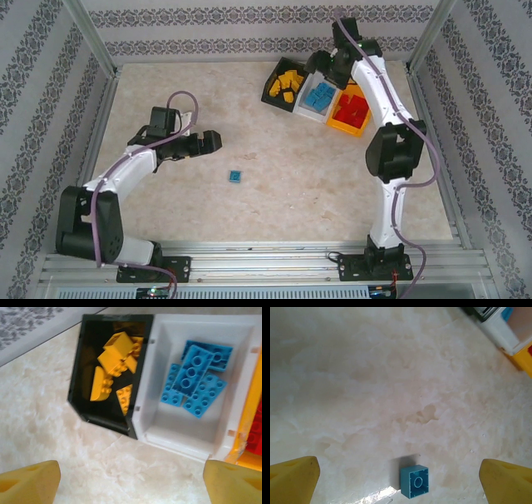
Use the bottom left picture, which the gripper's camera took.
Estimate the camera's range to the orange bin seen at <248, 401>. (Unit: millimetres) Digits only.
165
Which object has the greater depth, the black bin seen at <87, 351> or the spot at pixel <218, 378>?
black bin seen at <87, 351>
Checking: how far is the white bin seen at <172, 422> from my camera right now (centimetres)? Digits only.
27.2
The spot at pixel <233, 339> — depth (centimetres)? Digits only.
20.0
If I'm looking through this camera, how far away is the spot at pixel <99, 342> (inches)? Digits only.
11.2
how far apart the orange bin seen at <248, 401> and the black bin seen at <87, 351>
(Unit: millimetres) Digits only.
236
